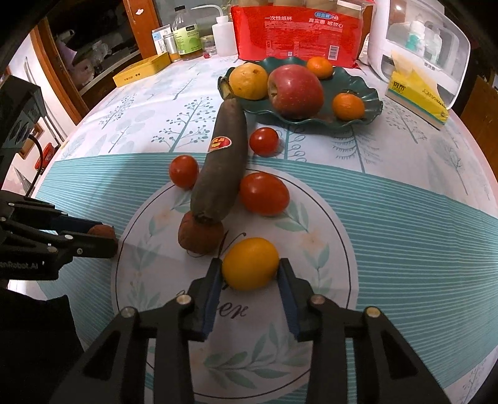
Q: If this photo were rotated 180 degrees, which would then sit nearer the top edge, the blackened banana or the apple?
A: The blackened banana
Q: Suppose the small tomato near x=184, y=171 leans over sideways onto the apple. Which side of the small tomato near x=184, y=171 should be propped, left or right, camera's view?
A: Right
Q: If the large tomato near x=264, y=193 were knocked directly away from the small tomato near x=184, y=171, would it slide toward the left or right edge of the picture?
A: Right
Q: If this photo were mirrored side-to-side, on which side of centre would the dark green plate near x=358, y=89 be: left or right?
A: Left
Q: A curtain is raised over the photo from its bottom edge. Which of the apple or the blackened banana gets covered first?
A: The blackened banana
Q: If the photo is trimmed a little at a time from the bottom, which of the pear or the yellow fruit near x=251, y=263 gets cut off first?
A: The yellow fruit
